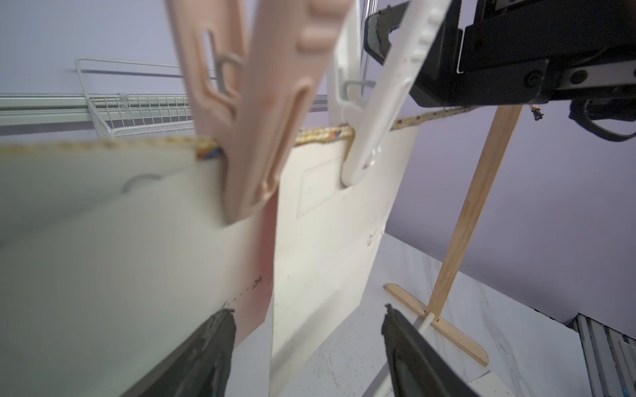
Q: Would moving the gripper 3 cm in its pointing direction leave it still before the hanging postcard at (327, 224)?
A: no
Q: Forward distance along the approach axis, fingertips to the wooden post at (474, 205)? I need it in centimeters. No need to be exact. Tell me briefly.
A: 27 cm in the pointing direction.
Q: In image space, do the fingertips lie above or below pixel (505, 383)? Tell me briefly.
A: The fingertips appear above pixel (505, 383) in the photo.
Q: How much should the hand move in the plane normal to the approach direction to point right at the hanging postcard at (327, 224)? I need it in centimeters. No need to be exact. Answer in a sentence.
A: Aligning the claw with the hanging postcard at (327, 224) in gripper coordinates takes 1 cm to the right and 4 cm up.
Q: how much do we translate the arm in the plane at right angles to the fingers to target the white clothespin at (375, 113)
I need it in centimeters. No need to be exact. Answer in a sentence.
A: Move the gripper 2 cm to the right and 8 cm up.
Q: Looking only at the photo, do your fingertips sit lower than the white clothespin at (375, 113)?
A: Yes.
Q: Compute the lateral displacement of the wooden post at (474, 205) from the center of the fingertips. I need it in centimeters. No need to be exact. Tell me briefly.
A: Should be 27 cm to the right.
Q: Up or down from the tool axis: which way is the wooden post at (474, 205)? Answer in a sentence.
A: In the gripper's frame, the vertical direction toward the wooden post at (474, 205) is down.
